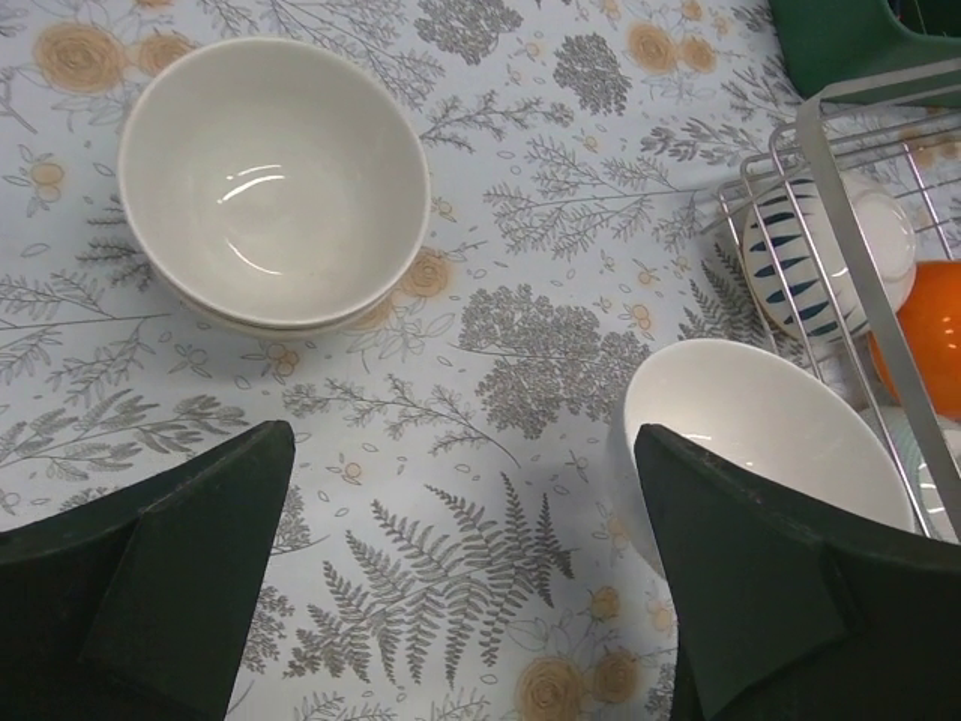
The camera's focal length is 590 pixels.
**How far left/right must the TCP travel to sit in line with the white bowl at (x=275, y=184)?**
3.4 in left

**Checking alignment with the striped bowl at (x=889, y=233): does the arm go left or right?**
right

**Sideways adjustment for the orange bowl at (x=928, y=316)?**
11.5 in right

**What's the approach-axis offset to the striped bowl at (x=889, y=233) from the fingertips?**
7.8 in

